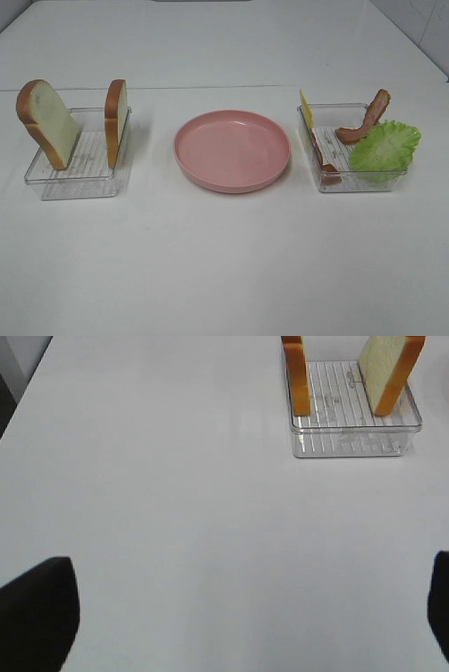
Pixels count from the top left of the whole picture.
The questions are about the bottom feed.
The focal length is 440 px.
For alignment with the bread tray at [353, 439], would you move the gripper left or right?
right
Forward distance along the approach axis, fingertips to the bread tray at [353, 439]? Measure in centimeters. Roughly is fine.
33
